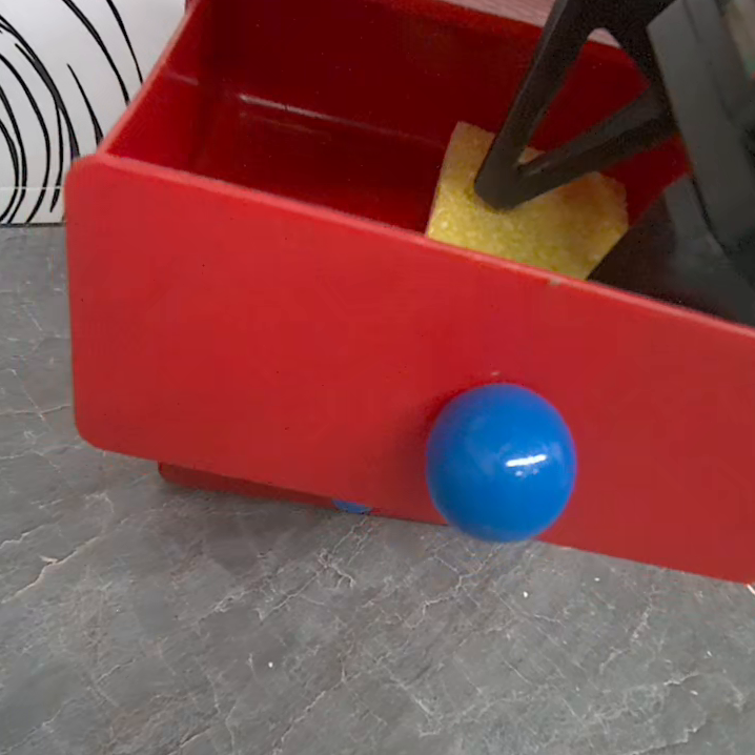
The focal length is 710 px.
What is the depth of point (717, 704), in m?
0.340
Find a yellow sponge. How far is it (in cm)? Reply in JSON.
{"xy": [562, 227], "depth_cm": 25.0}
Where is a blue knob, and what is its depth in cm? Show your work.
Pixel: (498, 451)
Opposite edges: (427, 462), (575, 462)
Size in pixels = 575 - 427 = 148 px
Actual size ~ 2.9 cm
Distance from the camera = focal length * actual size / size in pixels = 710 * 2.9 / 148 = 13.9 cm
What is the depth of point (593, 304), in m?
0.137
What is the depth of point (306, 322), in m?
0.144
